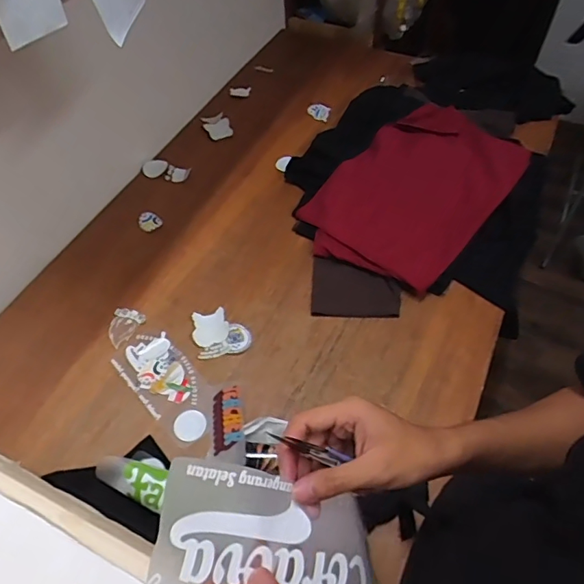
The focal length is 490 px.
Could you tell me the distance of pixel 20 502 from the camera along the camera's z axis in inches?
23.54

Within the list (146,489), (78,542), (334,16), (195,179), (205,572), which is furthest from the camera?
(334,16)

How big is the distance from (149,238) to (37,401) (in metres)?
0.405

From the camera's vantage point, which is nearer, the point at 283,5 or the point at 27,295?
the point at 27,295

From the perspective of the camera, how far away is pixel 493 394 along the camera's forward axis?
1746 millimetres

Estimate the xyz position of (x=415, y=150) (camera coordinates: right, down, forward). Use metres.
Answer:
(0.300, -0.344, 1.184)

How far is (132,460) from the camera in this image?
0.731 meters

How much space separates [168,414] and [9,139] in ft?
1.893

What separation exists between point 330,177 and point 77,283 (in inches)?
23.69

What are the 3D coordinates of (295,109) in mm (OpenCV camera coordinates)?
(9, -541, 1444)

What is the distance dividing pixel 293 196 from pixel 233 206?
143 mm

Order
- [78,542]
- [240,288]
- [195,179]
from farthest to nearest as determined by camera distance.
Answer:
[195,179], [240,288], [78,542]

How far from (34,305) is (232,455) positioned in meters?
0.548

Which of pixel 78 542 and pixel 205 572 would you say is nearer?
pixel 205 572

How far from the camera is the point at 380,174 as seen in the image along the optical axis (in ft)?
3.818

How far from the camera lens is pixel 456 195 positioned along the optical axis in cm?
116.0

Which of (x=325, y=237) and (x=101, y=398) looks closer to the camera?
(x=101, y=398)

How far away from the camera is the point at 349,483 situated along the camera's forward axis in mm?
346

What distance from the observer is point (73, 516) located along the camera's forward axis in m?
0.593

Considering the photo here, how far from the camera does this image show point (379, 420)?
0.365 m

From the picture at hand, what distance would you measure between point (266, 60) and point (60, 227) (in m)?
0.862

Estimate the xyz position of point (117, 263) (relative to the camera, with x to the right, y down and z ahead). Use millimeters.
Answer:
(-375, -61, 1049)

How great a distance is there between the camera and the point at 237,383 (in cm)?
86.9
